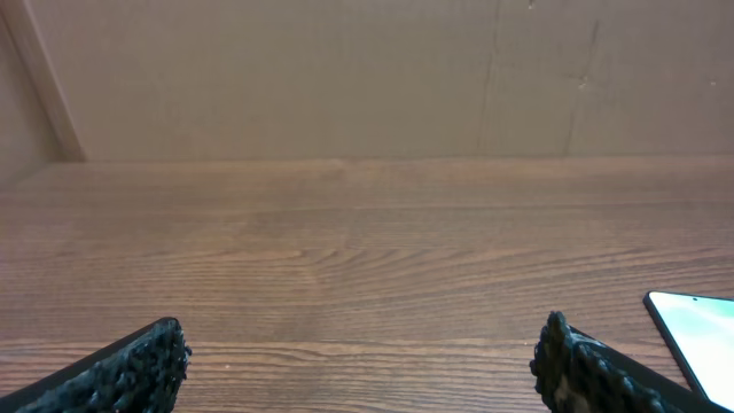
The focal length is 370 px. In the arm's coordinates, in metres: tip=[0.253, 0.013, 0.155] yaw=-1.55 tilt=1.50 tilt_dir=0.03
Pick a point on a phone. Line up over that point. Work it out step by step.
Phone: at (692, 317)
Where the gripper would land: below the image
Gap right in the image ~ 0.262 m
Gap up in the image ~ 0.153 m
Image right, in the arm's axes = (cos(yaw), sin(yaw)) = (cos(-1.55), sin(-1.55)) = (0.021, -1.000)
Image up, in the arm's axes = (-sin(yaw), cos(yaw)) = (1.000, 0.021)
Move = gap right * image right + gap up * image up = 0.262 * (0.021, -1.000) + 0.153 * (1.000, 0.021) = (0.159, -0.259) m
New position = tip + move = (0.253, 0.013) + (0.159, -0.259) = (0.412, -0.246) m
Distance to move = sqrt(0.159**2 + (-0.259)**2) = 0.304 m
Lined up already (within 0.02 m)? 0.304 >= 0.02, so no
